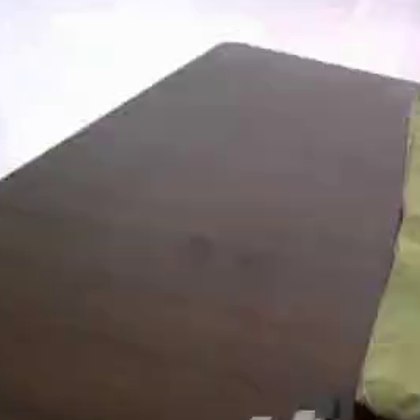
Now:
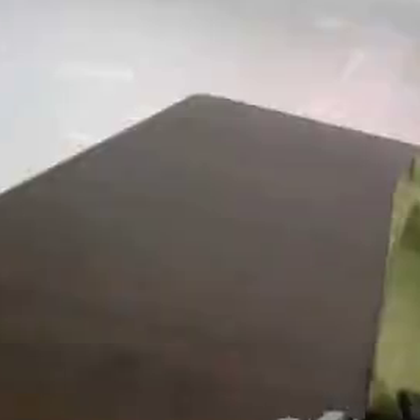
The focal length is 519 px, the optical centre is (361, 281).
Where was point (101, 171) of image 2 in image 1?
[160, 112]
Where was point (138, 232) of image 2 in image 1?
[201, 159]
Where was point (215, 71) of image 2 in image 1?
[239, 20]
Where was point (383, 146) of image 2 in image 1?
[397, 84]
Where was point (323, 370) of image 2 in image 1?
[358, 254]
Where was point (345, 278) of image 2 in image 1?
[370, 190]
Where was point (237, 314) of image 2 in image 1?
[288, 217]
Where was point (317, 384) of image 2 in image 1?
[354, 263]
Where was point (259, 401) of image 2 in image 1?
[312, 273]
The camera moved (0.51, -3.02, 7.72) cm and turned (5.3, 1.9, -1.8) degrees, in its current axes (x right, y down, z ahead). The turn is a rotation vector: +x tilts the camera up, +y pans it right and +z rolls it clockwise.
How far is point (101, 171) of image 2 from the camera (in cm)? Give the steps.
Match in image 1: (160, 112)
Lens distortion: small
Without the rotation = (160, 112) rotated by (-5.3, -1.9, 1.8) degrees = (150, 155)
Shift in x = 150 - 101 = 49 px
Pixels from centre = 150 - 361 = -211 px
Depth = (focal length × move right - pixels from centre × move ahead) / shift = (519 × 0.51 - (-211) × 7.72) / 49 = (264.69 - (-1628.92)) / 49 = 1893.61 / 49 = 38.6 cm
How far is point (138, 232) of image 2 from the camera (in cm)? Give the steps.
Match in image 1: (201, 159)
Lens distortion: small
Without the rotation = (201, 159) rotated by (-5.3, -1.9, 1.8) degrees = (188, 203)
Shift in x = 188 - 138 = 50 px
Pixels from centre = 188 - 361 = -173 px
Depth = (focal length × move right - pixels from centre × move ahead) / shift = (519 × 0.51 - (-173) × 7.72) / 50 = (264.69 - (-1335.56)) / 50 = 1600.25 / 50 = 32.0 cm
